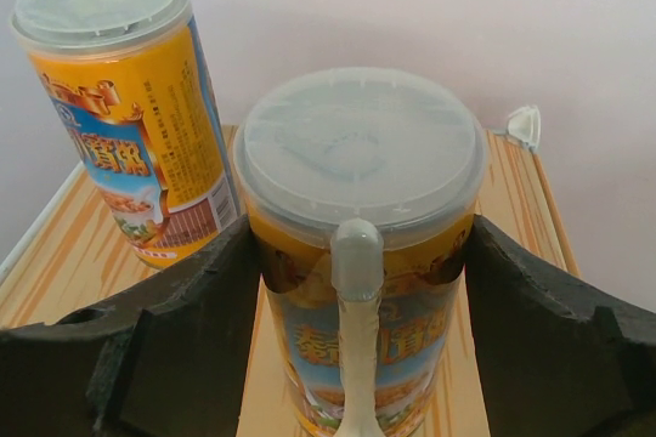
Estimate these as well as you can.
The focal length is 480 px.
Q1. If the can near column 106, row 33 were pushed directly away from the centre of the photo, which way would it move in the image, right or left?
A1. left

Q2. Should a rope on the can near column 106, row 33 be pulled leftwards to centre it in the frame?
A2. no

